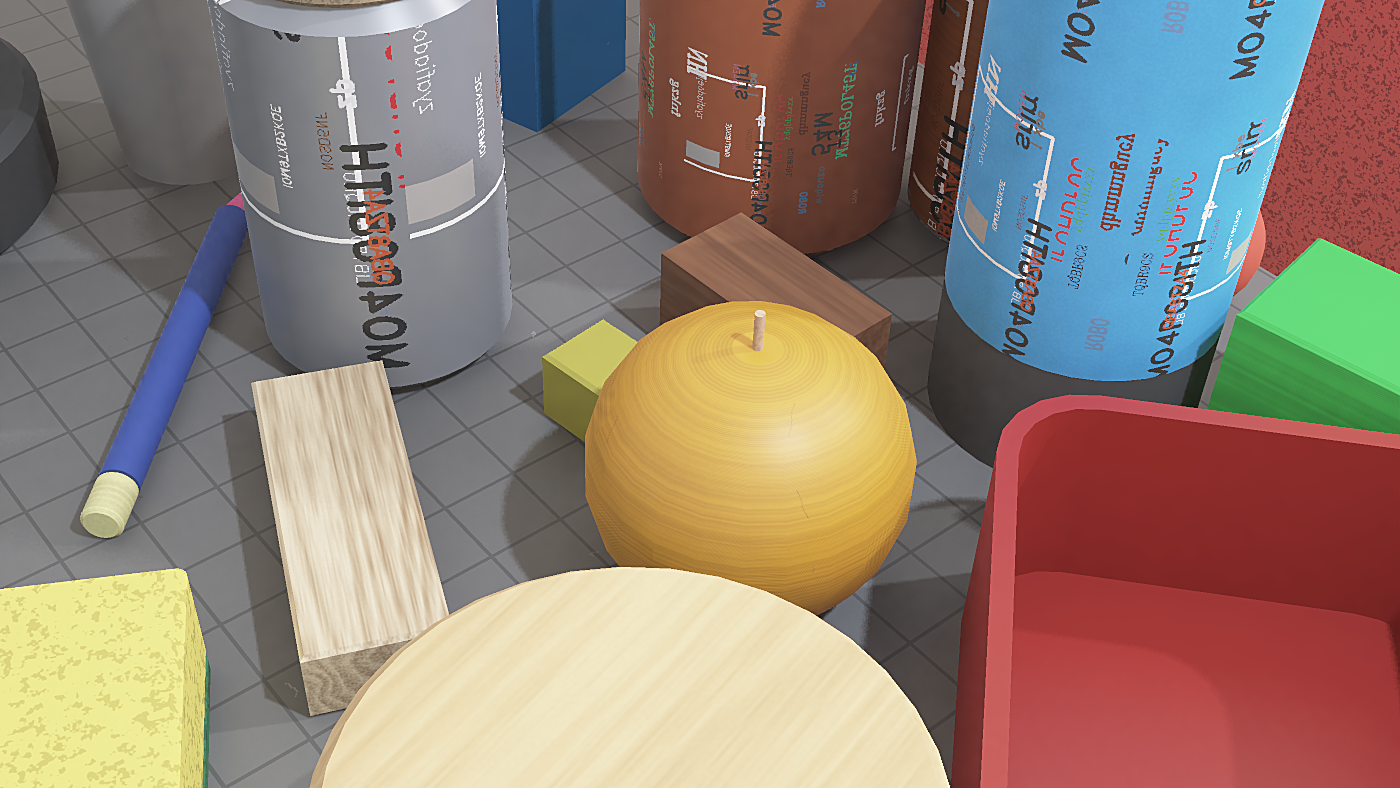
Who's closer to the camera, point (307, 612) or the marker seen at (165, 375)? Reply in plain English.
Between point (307, 612) and the marker seen at (165, 375), the one that comes first in depth is point (307, 612).
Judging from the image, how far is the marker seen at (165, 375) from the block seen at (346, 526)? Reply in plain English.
Between the marker seen at (165, 375) and the block seen at (346, 526), the distance is 91 millimeters.
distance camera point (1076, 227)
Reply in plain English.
Judging by eye, point (1076, 227) is 410 millimeters from the camera.
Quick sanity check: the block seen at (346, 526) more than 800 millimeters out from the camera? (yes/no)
No
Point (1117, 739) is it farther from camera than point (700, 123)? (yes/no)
No
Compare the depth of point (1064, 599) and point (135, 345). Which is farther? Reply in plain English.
In terms of distance to the camera, between point (1064, 599) and point (135, 345) the larger belongs to point (135, 345).
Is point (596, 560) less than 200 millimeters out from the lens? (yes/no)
No
